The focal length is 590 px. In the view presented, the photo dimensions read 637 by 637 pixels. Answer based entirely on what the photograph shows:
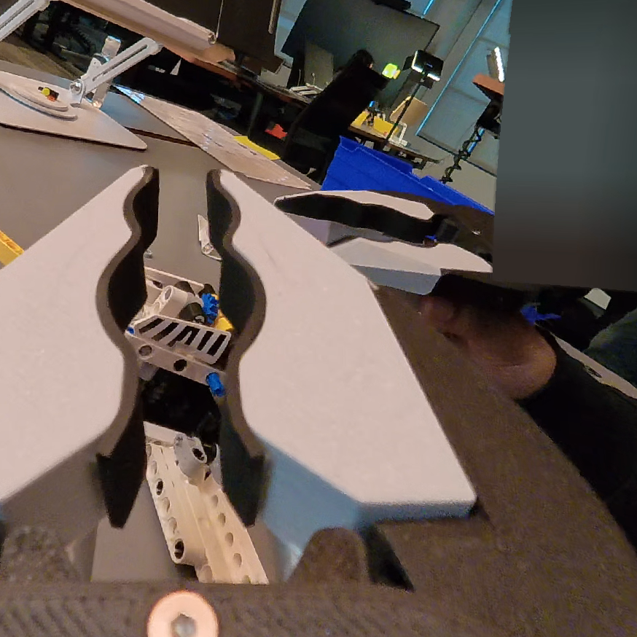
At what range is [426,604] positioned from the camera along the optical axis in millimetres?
60

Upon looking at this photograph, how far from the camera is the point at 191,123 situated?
35.71 inches

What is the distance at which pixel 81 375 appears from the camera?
0.250ft

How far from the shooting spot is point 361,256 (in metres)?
0.289

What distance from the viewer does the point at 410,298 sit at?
1.058ft

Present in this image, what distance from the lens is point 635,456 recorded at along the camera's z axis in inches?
14.86

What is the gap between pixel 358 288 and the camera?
3.89 inches

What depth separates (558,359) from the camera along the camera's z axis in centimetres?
35.5

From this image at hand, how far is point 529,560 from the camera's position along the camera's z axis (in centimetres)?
7.0
